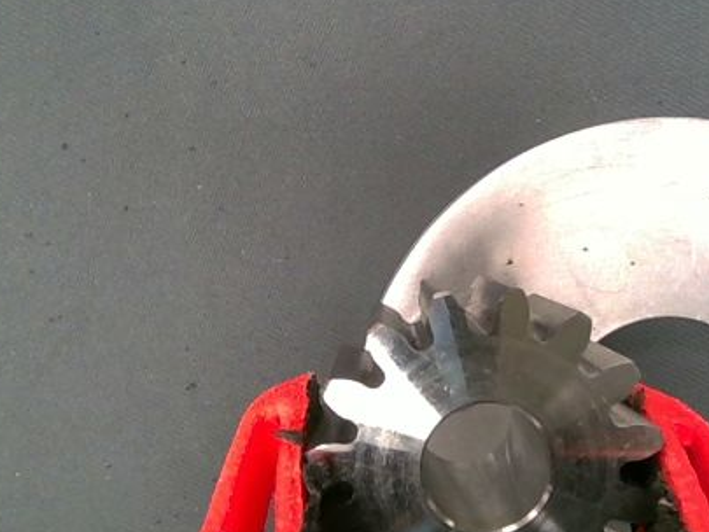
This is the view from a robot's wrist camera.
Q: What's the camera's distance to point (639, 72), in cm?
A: The distance between the lens and point (639, 72) is 15cm.
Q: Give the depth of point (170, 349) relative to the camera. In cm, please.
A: The estimated depth of point (170, 349) from the camera is 16cm.
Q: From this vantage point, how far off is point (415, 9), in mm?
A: The range from the camera to point (415, 9) is 150mm.
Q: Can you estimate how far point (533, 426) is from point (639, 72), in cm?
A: The Euclidean distance from point (639, 72) to point (533, 426) measures 11cm.
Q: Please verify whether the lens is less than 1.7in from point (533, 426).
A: No
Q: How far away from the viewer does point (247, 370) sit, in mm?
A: Seen from the camera, point (247, 370) lies at a depth of 159mm.
